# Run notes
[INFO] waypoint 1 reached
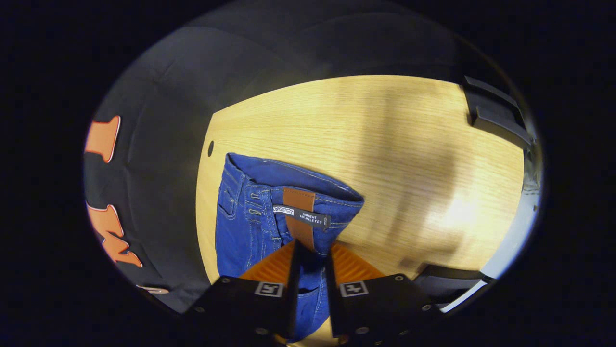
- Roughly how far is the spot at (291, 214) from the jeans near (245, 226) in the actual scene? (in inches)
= 5
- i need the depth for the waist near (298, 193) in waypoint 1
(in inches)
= 5
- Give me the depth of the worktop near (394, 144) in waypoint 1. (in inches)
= 5
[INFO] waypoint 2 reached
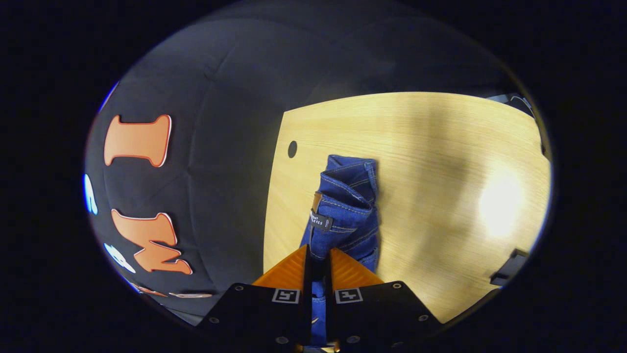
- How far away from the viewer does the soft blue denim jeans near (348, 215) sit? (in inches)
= 5
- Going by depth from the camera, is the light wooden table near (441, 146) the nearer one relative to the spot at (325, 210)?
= no
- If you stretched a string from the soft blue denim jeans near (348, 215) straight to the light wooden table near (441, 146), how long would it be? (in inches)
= 6
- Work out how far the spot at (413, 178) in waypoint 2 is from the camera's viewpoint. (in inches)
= 7
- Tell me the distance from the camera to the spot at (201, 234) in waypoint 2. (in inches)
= 17
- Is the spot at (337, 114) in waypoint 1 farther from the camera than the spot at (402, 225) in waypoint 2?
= no
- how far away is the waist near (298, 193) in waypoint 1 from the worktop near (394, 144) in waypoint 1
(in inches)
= 4
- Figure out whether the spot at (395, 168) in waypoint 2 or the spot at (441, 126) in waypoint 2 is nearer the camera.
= spot at (441, 126) in waypoint 2
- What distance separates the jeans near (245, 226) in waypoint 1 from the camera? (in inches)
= 9
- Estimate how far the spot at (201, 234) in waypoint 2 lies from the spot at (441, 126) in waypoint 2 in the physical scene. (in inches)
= 29
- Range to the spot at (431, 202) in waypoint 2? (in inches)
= 6
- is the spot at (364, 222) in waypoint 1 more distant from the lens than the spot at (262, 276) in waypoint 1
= yes
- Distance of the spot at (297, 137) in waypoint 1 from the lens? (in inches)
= 7
